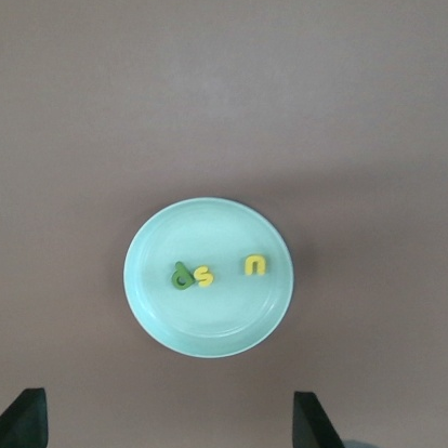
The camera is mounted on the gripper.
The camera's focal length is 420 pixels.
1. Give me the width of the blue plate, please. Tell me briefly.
8 inches or so.
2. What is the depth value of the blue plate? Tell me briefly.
It's about 21 inches away.
